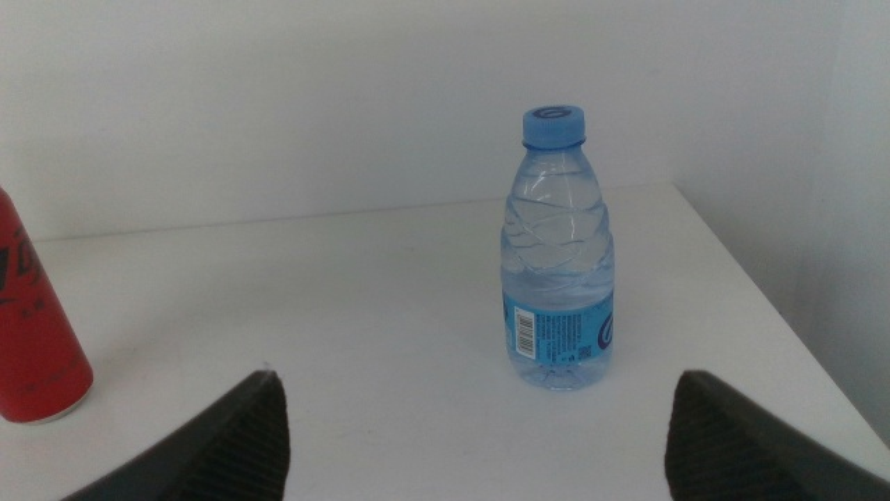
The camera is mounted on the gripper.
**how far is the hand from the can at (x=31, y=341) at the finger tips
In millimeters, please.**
372 mm

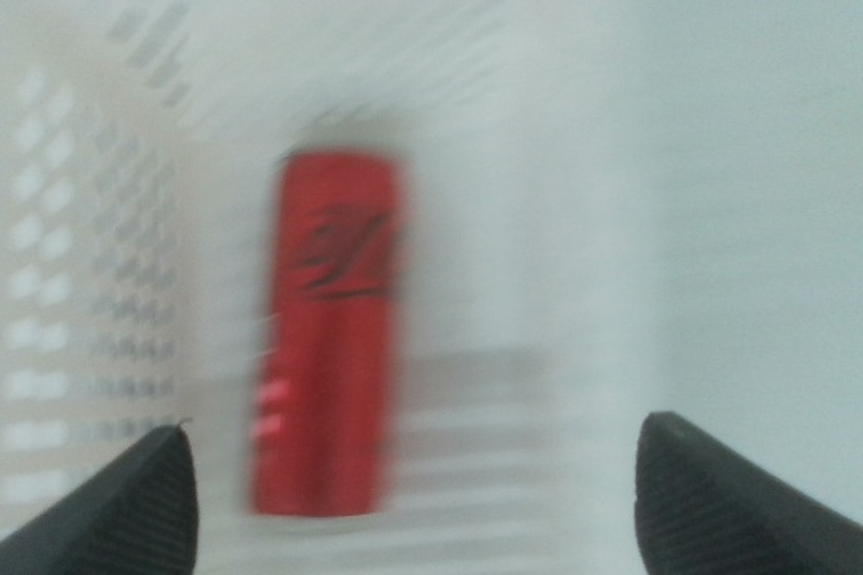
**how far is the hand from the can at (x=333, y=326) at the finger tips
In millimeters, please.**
129 mm

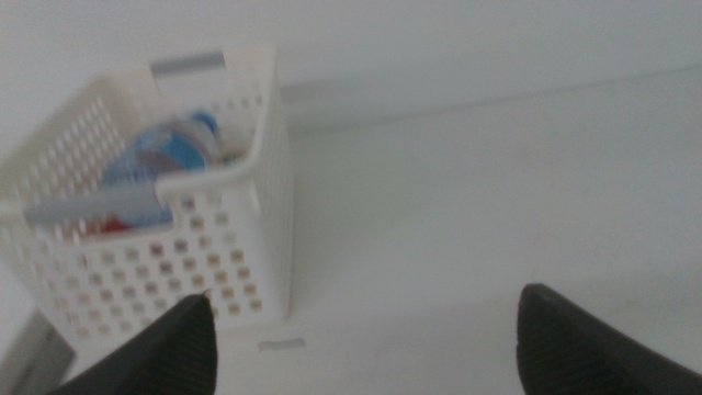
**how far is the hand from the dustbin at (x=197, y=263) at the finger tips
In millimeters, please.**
203 mm

